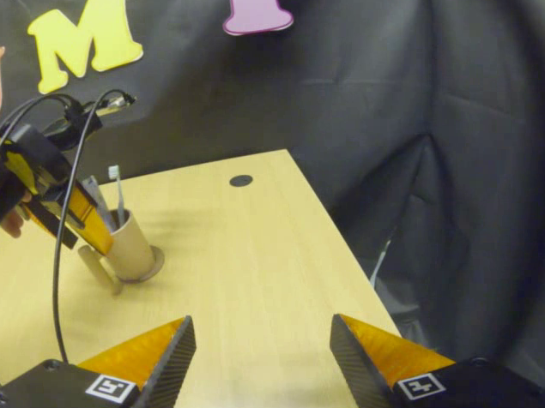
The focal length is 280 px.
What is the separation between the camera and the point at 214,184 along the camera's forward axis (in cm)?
64.4

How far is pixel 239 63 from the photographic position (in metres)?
0.586

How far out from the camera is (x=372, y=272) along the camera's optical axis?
1.045 meters

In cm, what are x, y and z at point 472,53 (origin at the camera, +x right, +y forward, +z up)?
(43.8, 38.9, 36.8)

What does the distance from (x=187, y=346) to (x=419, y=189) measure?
0.812 m

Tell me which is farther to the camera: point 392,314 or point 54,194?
point 392,314

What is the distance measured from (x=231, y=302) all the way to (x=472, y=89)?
665 millimetres

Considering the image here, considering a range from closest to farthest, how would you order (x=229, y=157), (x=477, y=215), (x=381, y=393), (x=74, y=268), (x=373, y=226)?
1. (x=381, y=393)
2. (x=74, y=268)
3. (x=477, y=215)
4. (x=229, y=157)
5. (x=373, y=226)

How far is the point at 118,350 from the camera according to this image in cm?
9.3

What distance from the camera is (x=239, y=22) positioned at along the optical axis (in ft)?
1.679

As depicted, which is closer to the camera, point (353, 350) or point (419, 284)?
point (353, 350)

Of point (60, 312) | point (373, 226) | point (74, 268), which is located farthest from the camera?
point (373, 226)

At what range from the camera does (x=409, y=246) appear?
2.826 ft

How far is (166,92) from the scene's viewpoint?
0.612 meters

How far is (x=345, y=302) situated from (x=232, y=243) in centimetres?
21.9

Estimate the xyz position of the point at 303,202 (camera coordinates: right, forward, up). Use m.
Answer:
(0.060, 0.535, 0.003)

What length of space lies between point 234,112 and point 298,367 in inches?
25.17

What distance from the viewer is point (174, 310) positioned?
338mm

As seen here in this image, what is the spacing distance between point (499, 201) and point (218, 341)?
617 millimetres

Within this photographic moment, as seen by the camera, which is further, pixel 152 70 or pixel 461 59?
pixel 152 70

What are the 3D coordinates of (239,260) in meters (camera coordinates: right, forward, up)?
(-0.050, 0.418, -0.099)

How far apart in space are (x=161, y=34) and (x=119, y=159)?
1.351 feet

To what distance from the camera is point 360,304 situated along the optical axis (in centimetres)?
31.5
